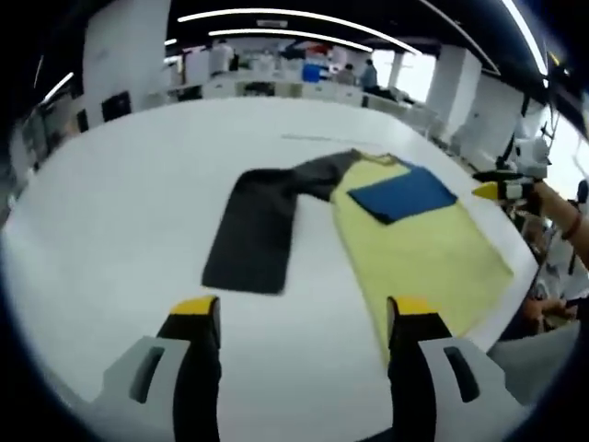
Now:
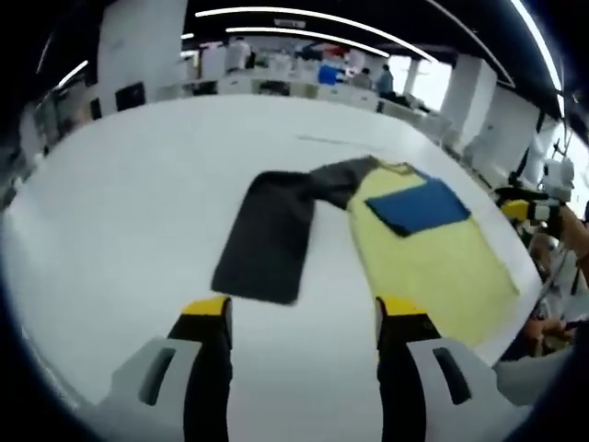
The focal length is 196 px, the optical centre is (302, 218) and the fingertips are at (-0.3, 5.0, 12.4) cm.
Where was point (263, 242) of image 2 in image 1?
[249, 238]
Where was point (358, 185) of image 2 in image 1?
[340, 178]
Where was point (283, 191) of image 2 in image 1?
[268, 189]
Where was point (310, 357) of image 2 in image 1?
[300, 346]
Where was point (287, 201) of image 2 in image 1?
[271, 197]
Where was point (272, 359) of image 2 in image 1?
[262, 350]
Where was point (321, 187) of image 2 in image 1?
[304, 181]
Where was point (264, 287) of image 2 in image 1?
[252, 280]
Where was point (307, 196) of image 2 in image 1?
[291, 192]
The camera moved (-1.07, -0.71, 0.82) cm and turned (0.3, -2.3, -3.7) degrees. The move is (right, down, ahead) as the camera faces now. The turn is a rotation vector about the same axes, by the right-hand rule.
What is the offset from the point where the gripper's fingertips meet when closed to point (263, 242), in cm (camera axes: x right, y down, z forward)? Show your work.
Same point in image 1: (249, 238)
Lens distortion: small
With the camera's turn undone = (249, 238) rotated by (-0.3, 2.3, 3.7) degrees = (256, 236)
Parallax in x = 256 - 263 = -7 px, too small to triangulate
Estimated depth ≈ 22.4 cm
Right of the camera = (x - centre x) * depth / focal length = (263 - 302) * 22.4 / 196 = -4.5 cm
Down from the camera = (y - centre y) * depth / focal length = (242 - 218) * 22.4 / 196 = 2.7 cm
From the fingertips = (right, down, depth) - fingertips = (-4.5, 2.7, 22.4) - (-0.3, 5.0, 12.4) = (-4.2, -2.3, 10.0) cm
If I closed now, would that point be between the fingertips? no
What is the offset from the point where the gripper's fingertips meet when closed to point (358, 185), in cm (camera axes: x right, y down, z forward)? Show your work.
Same point in image 1: (340, 178)
Lens distortion: small
With the camera's turn undone = (340, 178) rotated by (-0.3, 2.3, 3.7) degrees = (351, 182)
Parallax in x = 351 - 358 = -7 px, too small to triangulate
Estimated depth ≈ 33.6 cm
Right of the camera ≈ 10.0 cm
Down from the camera ≈ -5.9 cm
From the fingertips = (right, down, depth) - fingertips = (10.0, -5.9, 33.6) - (-0.3, 5.0, 12.4) = (10.3, -10.9, 21.2) cm
If I closed now, would that point be between the fingertips? no
